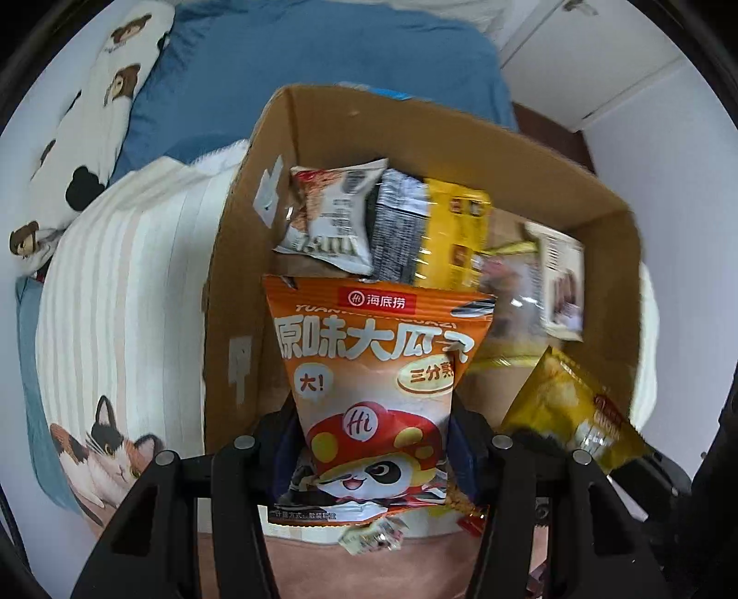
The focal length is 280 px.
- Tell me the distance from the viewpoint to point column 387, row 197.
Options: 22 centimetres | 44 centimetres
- 22 centimetres
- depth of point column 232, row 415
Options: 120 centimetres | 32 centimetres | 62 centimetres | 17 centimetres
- 17 centimetres
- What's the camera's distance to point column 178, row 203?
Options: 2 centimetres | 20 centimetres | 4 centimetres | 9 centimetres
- 20 centimetres
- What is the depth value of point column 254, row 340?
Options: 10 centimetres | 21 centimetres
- 21 centimetres
